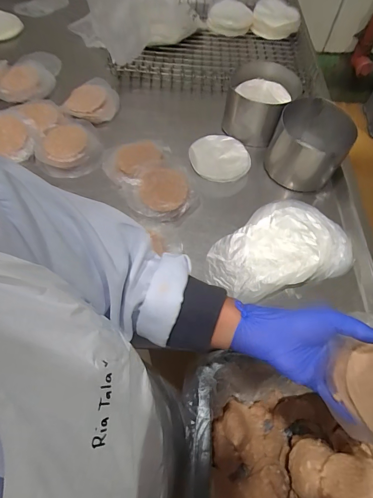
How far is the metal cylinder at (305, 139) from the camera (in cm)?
62.2
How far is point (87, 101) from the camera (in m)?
0.677
